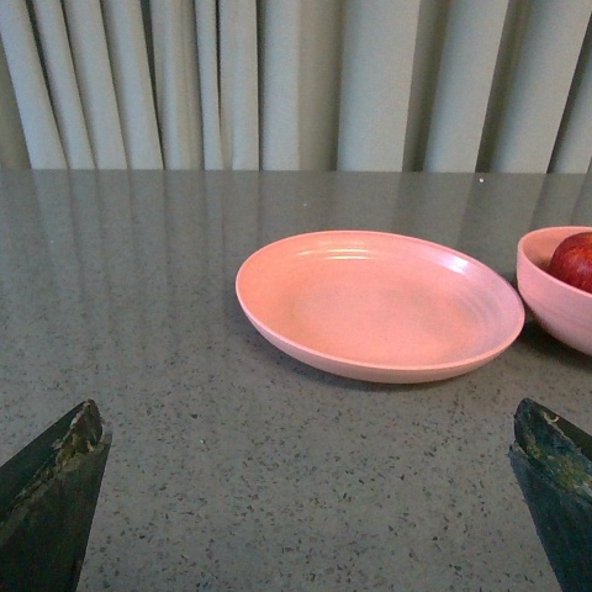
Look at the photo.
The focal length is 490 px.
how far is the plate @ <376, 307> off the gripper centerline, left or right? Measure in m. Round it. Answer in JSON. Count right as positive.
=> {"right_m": 0.08}
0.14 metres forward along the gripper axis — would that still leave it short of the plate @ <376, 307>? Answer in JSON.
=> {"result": true}
